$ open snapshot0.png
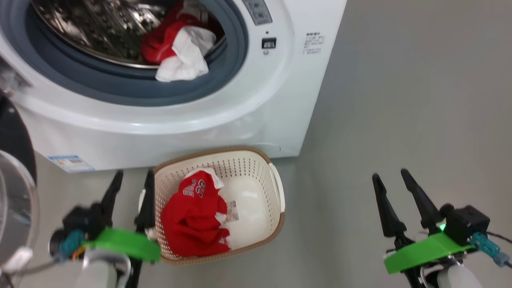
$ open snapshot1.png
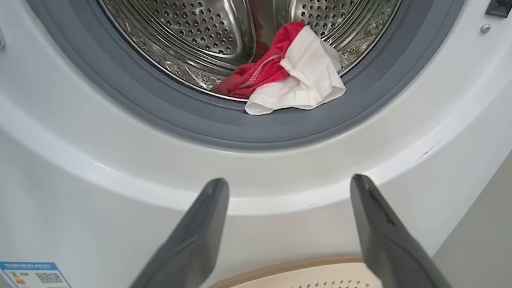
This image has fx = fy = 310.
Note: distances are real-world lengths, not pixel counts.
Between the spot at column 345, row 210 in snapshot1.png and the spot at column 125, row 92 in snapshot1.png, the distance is 0.255 m.
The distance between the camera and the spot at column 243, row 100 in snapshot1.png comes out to 0.334 m.
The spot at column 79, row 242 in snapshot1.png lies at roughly 0.346 m from the camera.
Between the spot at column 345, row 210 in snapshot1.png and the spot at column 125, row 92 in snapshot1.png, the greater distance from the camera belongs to the spot at column 345, row 210 in snapshot1.png.
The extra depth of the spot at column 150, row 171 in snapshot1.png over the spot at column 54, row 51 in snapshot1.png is 0.079 m.
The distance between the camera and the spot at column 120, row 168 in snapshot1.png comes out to 0.304 m.
